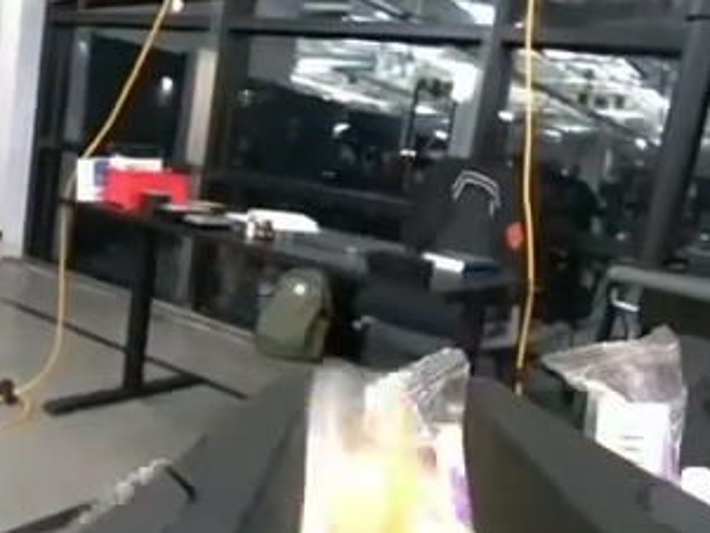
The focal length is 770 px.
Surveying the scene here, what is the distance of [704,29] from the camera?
38.38 inches

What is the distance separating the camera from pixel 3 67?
4.957m

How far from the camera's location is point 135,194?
257.7cm

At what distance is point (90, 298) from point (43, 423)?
1.927 metres

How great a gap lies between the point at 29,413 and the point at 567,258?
2.343 metres

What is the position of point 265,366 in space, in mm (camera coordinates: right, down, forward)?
(-457, 504, 3813)

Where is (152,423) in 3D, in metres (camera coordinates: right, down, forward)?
(-0.771, 0.594, 2.839)

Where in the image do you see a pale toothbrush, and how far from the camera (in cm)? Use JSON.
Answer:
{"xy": [364, 531], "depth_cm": 13.2}

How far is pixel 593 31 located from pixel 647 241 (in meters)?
2.662

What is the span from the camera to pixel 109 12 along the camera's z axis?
15.687ft

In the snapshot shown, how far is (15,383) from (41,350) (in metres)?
0.474

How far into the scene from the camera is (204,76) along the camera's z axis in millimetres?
4365

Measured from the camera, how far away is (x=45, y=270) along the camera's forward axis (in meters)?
4.977

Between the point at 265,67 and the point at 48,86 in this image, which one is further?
the point at 48,86

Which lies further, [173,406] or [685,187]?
[173,406]

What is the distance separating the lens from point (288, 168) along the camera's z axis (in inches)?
162.54

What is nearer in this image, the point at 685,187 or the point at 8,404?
the point at 685,187

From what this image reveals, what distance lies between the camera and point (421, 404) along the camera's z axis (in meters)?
0.146
